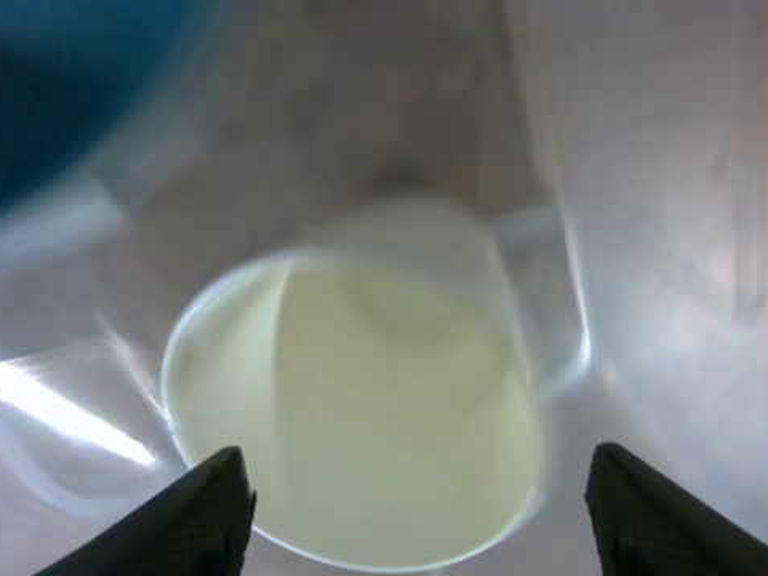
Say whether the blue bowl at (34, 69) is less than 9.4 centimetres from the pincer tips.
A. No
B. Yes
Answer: A.
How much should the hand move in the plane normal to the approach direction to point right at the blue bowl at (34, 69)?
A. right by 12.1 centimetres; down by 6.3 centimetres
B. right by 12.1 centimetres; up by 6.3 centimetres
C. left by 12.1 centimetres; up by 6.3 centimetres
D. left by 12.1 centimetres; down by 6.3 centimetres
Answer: C.
